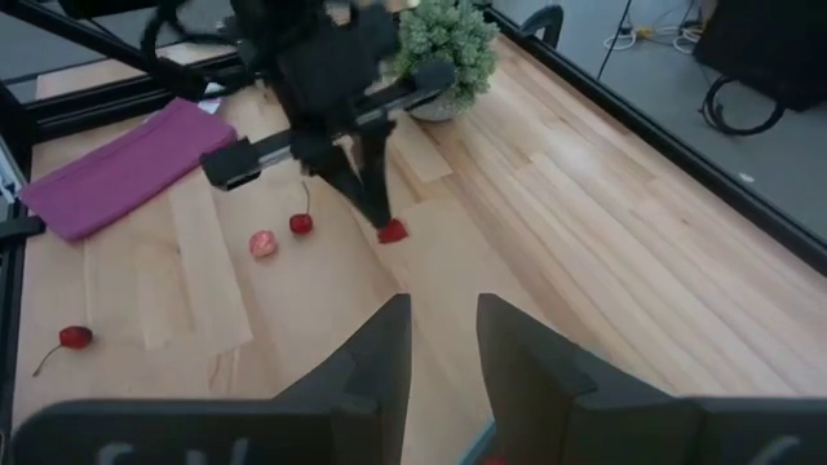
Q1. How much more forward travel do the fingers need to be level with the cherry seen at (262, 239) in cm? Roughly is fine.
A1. 31 cm

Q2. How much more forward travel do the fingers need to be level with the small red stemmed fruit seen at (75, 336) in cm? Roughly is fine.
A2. 22 cm

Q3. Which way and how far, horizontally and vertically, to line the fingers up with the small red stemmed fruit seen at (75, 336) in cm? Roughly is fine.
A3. Left 31 cm, down 16 cm

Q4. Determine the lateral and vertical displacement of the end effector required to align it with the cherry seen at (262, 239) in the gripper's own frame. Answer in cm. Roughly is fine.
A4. Left 16 cm, down 10 cm

